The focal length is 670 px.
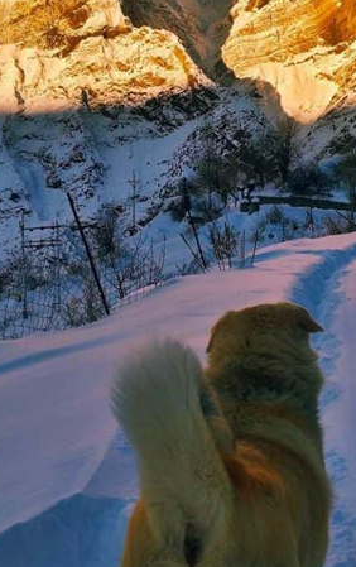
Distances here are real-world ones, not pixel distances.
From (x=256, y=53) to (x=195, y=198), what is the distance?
44833 mm

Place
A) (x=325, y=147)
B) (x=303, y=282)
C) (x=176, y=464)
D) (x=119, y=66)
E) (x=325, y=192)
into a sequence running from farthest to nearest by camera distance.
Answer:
(x=119, y=66)
(x=325, y=147)
(x=325, y=192)
(x=303, y=282)
(x=176, y=464)

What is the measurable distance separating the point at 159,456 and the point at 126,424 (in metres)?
0.09

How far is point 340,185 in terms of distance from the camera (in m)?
41.2

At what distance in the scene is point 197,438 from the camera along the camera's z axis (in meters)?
1.40

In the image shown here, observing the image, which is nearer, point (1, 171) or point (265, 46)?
point (1, 171)

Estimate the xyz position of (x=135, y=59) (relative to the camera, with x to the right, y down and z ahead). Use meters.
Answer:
(-4.22, -22.02, 65.13)

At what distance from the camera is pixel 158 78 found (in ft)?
210

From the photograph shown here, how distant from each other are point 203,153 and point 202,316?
4750 cm

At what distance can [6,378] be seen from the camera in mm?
5330

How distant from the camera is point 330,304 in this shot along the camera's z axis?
7.38 metres

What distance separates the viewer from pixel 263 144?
51.3m

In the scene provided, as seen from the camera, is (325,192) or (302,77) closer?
(325,192)

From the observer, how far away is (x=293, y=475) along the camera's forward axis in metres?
1.77

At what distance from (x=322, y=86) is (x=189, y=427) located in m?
68.4

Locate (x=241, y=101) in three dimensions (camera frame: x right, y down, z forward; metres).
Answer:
(5.95, -17.09, 61.77)

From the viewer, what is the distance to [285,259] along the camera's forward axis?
10617 millimetres

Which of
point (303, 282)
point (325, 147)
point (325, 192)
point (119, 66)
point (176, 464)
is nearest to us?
point (176, 464)

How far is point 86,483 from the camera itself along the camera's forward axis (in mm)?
3057

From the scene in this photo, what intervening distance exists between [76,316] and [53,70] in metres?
61.4

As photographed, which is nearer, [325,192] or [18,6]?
[325,192]

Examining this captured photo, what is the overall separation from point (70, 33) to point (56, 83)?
6.23 metres

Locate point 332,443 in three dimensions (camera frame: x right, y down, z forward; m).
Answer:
(0.82, 0.84, 3.63)
